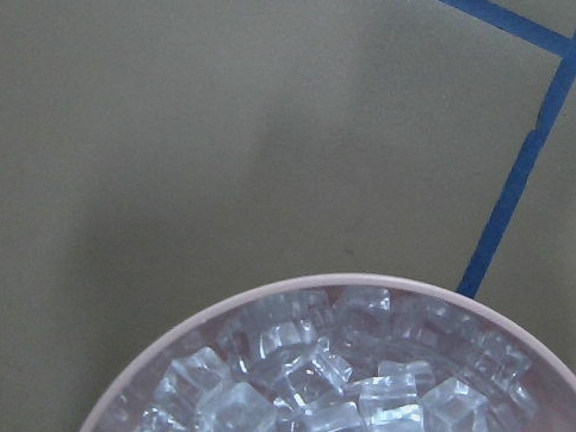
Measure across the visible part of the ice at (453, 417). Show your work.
Actual size ≈ 2.4 cm
Opposite edges: (426, 423), (486, 411)
Size in pixels = √((486 − 426)² + (423 − 411)²) = 61 px
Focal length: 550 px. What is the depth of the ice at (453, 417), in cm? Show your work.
Distance = focal length × actual size ÷ size in pixels = 550 × 2.4 ÷ 61 = 21.6 cm
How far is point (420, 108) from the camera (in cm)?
27.8
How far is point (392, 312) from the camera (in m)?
0.224
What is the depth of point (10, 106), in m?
0.275
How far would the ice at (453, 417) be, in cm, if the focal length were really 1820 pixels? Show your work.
Distance = focal length × actual size ÷ size in pixels = 1820 × 2.4 ÷ 61 = 71.6 cm
